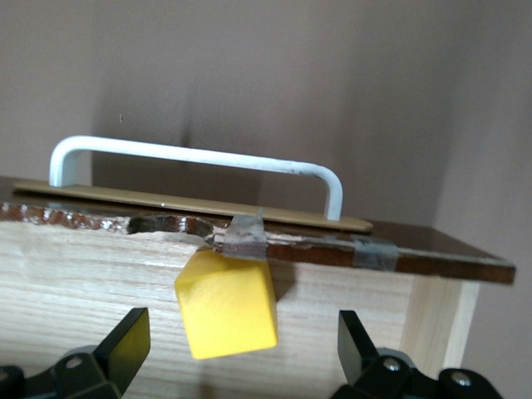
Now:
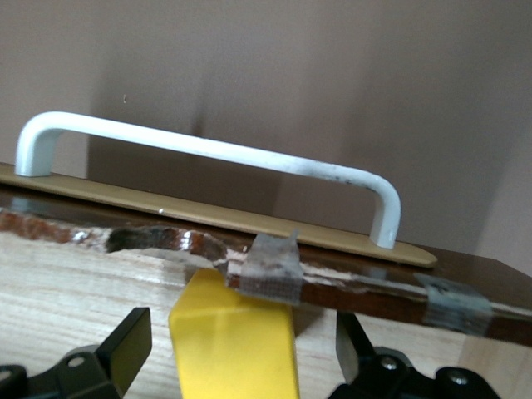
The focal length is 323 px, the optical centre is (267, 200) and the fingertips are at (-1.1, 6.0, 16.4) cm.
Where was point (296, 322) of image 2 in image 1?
[276, 288]
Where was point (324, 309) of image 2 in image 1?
[295, 275]
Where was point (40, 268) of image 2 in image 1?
[66, 262]
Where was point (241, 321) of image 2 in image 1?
[229, 280]
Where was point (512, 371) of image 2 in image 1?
[437, 306]
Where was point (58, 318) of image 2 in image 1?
[84, 302]
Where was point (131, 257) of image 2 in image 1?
[140, 247]
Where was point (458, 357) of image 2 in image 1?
[406, 306]
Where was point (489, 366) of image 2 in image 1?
[424, 308]
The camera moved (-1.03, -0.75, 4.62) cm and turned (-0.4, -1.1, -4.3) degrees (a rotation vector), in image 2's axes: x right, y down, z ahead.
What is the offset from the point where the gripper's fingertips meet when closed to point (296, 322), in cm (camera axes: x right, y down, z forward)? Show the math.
Same point in image 1: (276, 288)
Lens distortion: small
Without the rotation = (276, 288) rotated by (0.4, 1.1, 4.3) degrees = (276, 286)
Disparity in y = 286 - 322 = -36 px
Pixels from centre = 286 - 200 = 86 px
Depth = (focal length * move down - pixels from centre * move ahead) / disparity = (323 * (-0.75) - 86 * 4.62) / (-36) = (-242.25 - 397.32) / (-36) = -639.57 / (-36) = 17.8 cm
Right of the camera = (x - centre x) * depth / focal length = (296 - 267) * 17.8 / 323 = 1.6 cm
Down from the camera = (y - centre y) * depth / focal length = (322 - 200) * 17.8 / 323 = 6.7 cm
Offset = (right, down, depth) - fingertips = (1.6, 6.7, 17.8) - (-1.1, 6.0, 16.4) = (2.7, 0.7, 1.4) cm
If I closed now, would that point be between the fingertips? maybe
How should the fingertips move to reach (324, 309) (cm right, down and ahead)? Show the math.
Same point in image 1: (295, 275)
Lens distortion: small
Without the rotation = (295, 275) rotated by (0.4, 1.1, 4.3) degrees = (296, 275)
Disparity in y = 275 - 309 = -34 px
Pixels from centre = 275 - 200 = 75 px
Depth = (focal length * move down - pixels from centre * move ahead) / disparity = (323 * (-0.75) - 75 * 4.62) / (-34) = (-242.25 - 346.5) / (-34) = -588.75 / (-34) = 17.3 cm
Right of the camera = (x - centre x) * depth / focal length = (324 - 267) * 17.3 / 323 = 3.1 cm
Down from the camera = (y - centre y) * depth / focal length = (309 - 200) * 17.3 / 323 = 5.8 cm
Offset = (right, down, depth) - fingertips = (3.1, 5.8, 17.3) - (-1.1, 6.0, 16.4) = (4.2, -0.2, 0.9) cm
If I closed now, would that point be between the fingertips? maybe
